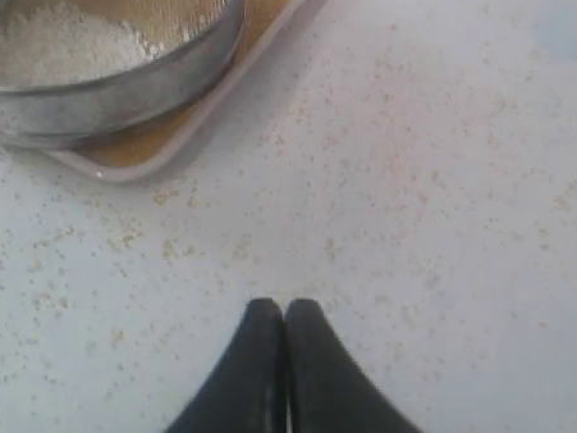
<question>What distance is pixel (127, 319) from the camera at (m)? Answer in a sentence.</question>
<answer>From the viewpoint of this photo, pixel (127, 319) is 0.290 m away.</answer>
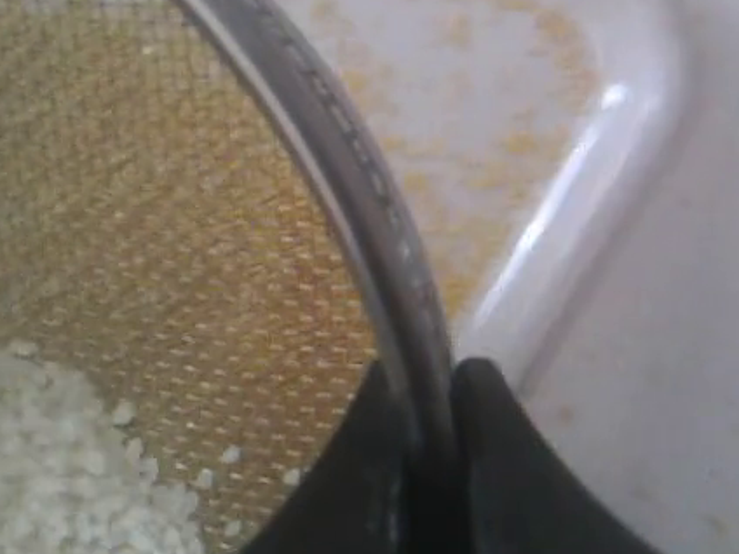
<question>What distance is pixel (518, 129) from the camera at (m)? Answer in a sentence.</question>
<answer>From the viewpoint of this photo, pixel (518, 129) is 0.194 m away.</answer>
